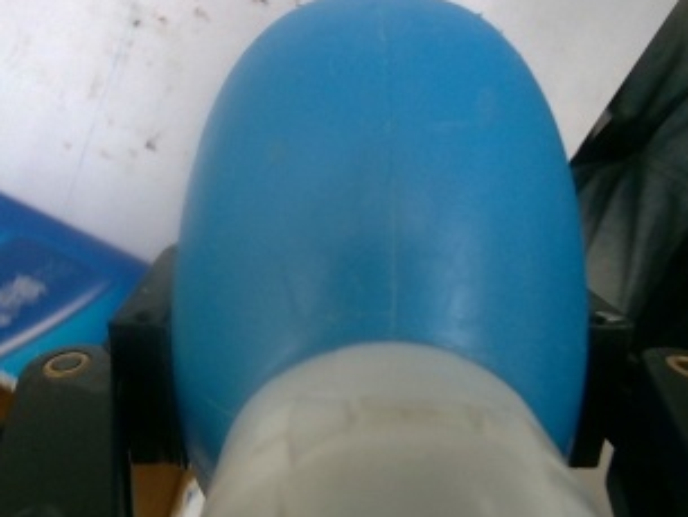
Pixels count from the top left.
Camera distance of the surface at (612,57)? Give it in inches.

Maybe 12.7 in.

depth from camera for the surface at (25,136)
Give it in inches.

Depth: 12.3 in.

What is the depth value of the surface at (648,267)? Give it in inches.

That's 18.9 in.

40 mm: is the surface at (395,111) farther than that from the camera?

yep

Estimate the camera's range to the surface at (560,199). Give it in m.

0.078 m from the camera.

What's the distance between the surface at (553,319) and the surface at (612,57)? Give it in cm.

Just about 31.6 cm.

